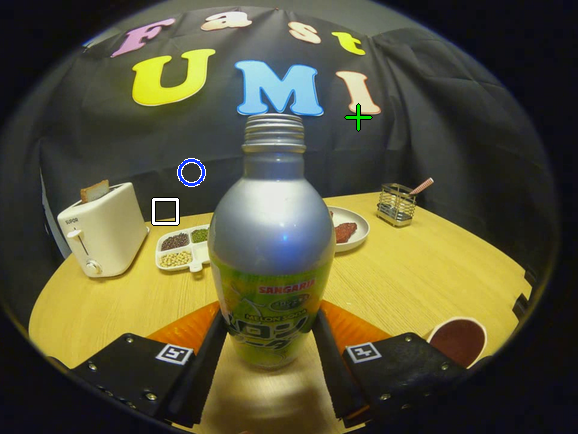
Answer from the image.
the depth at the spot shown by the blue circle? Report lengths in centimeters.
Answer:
55.6
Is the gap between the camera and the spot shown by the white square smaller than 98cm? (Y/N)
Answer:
Y
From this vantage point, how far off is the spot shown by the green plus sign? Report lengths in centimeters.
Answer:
71.3
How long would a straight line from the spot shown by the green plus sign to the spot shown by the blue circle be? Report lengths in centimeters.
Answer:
71.1
